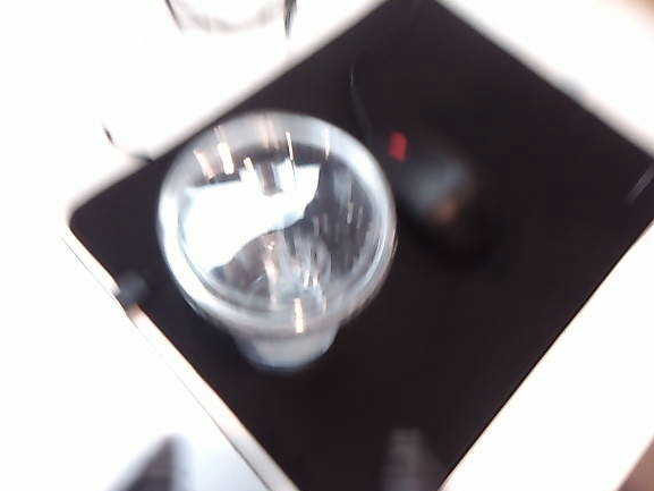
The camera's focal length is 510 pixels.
1. I'd like the distance from the camera to the mat at pixel <510, 314>. No need to be exact. Write numbers in words.
thirteen inches
2. I want the one farther from the camera, pixel <88, 416> or the coffee cup at pixel <274, 234>.
pixel <88, 416>
3. Is pixel <371, 244> or is pixel <59, 311> the farther one from the camera?
pixel <59, 311>
4. Where along the depth axis is pixel <261, 44>, counting from the camera? No need to be exact. Write numbers in words.
seventeen inches
5. Please report the distance between the lens and pixel <207, 448>. No need to be exact. Write numbers in words.
eleven inches
6. distance from camera to pixel <646, 301>? No need to be exact. Write numbers in words.
fourteen inches
